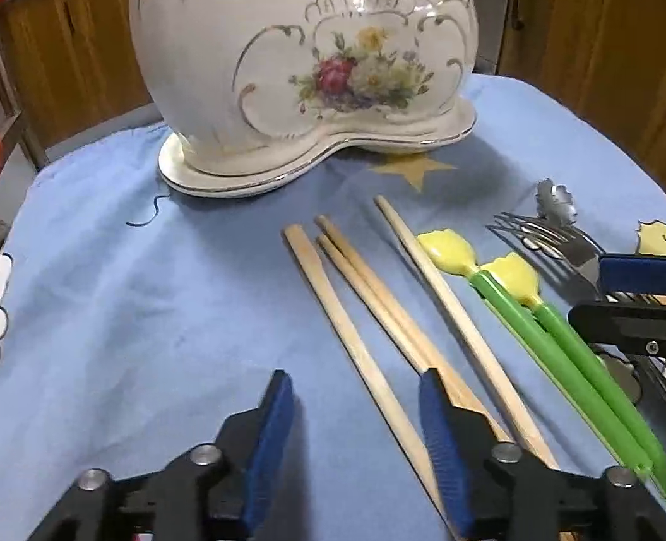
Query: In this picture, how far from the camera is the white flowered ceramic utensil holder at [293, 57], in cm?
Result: ~13.7 cm.
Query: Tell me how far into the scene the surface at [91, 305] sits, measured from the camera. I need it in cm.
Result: ~14.5 cm.
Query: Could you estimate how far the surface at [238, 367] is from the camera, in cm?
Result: ~13.2 cm.
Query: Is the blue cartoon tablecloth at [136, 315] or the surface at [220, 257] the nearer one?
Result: The blue cartoon tablecloth at [136, 315].
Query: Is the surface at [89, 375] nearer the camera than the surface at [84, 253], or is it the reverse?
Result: The surface at [89, 375].
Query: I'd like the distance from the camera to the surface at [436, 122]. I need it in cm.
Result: ~19.2 cm.
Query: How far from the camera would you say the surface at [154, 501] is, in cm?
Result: ~6.6 cm.
